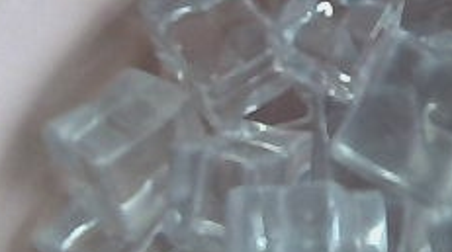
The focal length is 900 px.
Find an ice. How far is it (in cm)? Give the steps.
Location: (308, 245)
Edges: (226, 245), (386, 245)
Span in pixels = 386 - 226 = 160 px
True span: about 2.8 cm
Depth = focal length * true span / span in pixels = 900 * 2.8 / 160 = 15.8 cm
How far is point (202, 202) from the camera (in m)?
0.171
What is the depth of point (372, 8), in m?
0.156
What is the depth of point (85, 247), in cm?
17.9
